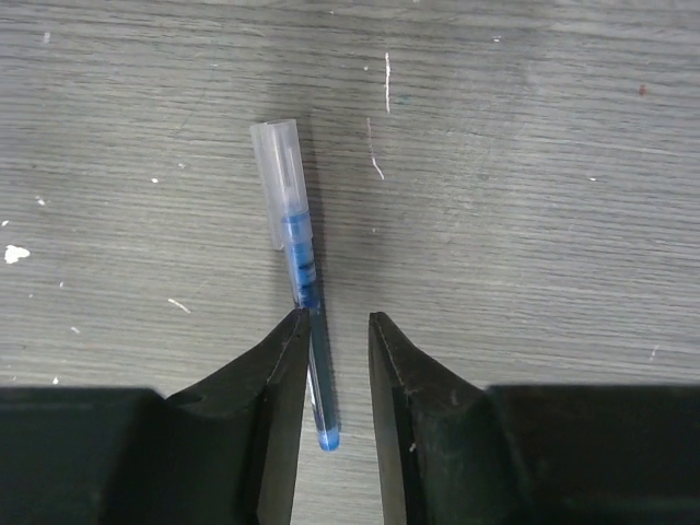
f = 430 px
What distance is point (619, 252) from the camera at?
That's 153 millimetres.
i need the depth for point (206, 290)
Depth: 168 millimetres.
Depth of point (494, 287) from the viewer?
That's 162 millimetres.
